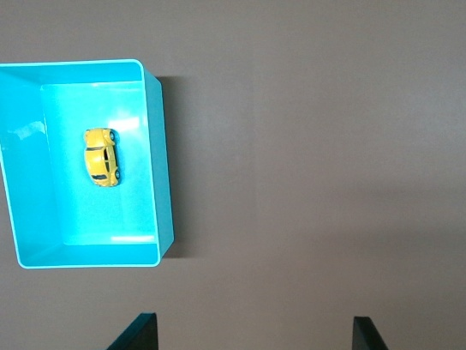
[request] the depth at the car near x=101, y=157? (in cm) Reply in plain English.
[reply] The car near x=101, y=157 appears at a camera distance of 57 centimeters.
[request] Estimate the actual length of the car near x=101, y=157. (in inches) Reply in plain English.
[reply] The maximum extent of the car near x=101, y=157 is roughly 4 inches.
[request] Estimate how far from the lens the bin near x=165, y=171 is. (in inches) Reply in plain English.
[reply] The bin near x=165, y=171 sits 23 inches from the camera.
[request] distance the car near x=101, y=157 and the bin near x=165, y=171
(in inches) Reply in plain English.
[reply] As the crow flies, the car near x=101, y=157 to the bin near x=165, y=171 is 4 inches.
